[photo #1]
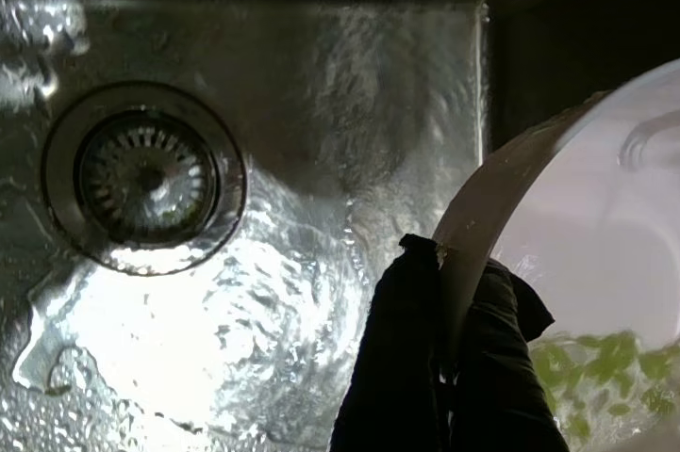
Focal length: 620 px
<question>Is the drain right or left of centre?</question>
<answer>left</answer>
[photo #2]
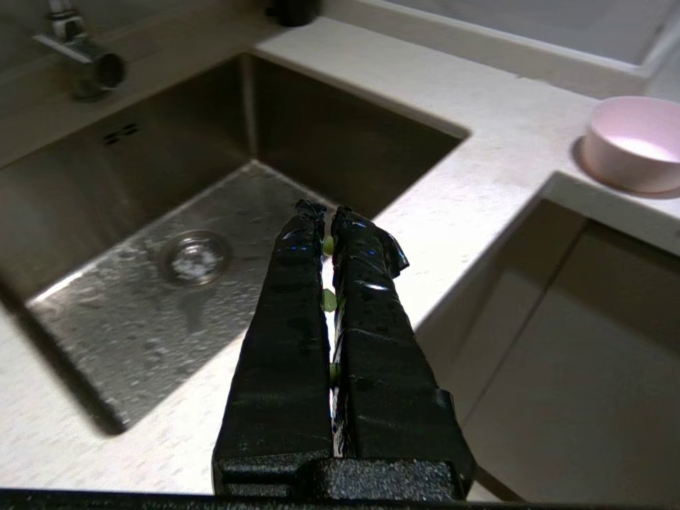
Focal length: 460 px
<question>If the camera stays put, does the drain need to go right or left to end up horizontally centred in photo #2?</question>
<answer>right</answer>
